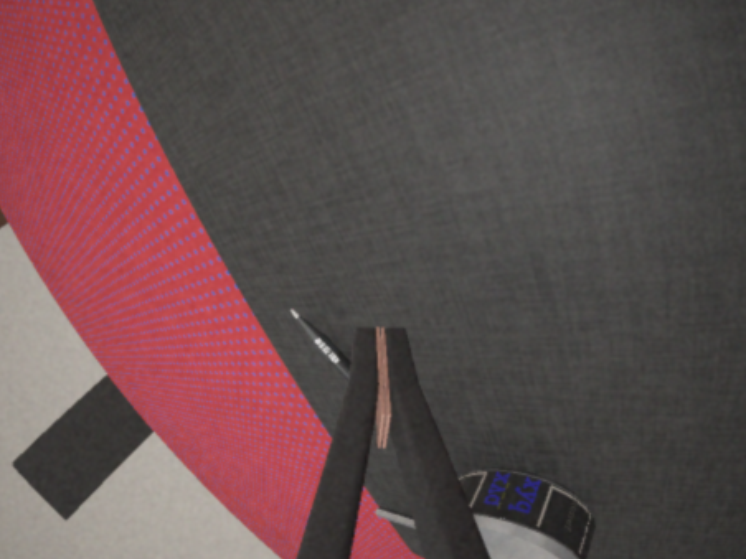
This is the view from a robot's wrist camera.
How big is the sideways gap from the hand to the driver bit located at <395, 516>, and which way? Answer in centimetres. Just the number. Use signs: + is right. +2.1
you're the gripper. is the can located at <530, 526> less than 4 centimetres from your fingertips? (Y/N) N
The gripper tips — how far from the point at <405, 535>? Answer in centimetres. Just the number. 25.4
